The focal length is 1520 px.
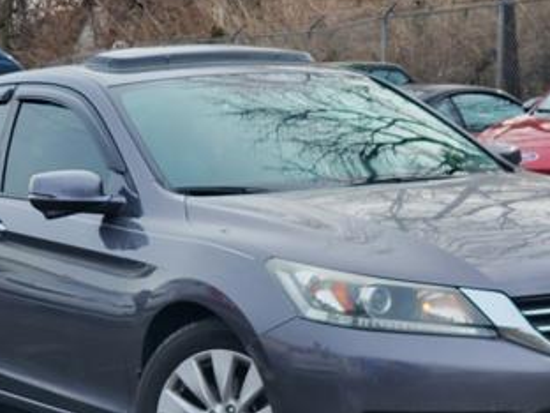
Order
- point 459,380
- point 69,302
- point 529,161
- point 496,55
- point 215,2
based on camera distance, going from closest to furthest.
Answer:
point 459,380
point 69,302
point 529,161
point 496,55
point 215,2

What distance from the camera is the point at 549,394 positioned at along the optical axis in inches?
168

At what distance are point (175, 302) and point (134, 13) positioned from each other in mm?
35678

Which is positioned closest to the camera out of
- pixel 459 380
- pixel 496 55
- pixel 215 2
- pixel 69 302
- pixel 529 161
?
pixel 459 380

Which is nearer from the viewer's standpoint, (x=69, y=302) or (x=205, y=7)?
(x=69, y=302)

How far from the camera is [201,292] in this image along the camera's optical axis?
15.7 feet

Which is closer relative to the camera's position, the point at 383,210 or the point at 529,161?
the point at 383,210

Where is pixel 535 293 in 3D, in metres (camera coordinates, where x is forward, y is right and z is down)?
(4.35, 0.75, 0.25)

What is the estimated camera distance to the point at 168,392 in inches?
192

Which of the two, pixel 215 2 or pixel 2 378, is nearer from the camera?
pixel 2 378

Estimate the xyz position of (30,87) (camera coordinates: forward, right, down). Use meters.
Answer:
(6.20, -0.98, -0.48)

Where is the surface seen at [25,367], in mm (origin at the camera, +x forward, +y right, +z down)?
(5752, -941, 609)

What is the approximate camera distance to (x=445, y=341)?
431cm

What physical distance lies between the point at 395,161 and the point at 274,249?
1.16 meters

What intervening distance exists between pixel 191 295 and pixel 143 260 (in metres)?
0.34

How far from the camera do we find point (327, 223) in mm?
4781

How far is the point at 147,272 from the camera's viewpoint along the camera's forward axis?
507 centimetres

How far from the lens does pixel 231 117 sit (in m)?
5.66

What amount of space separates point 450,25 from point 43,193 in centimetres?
1859

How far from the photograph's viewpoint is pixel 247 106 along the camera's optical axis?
5756 millimetres

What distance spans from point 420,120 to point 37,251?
1.67 meters

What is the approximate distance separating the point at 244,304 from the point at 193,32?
3141 centimetres

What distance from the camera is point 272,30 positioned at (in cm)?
3030
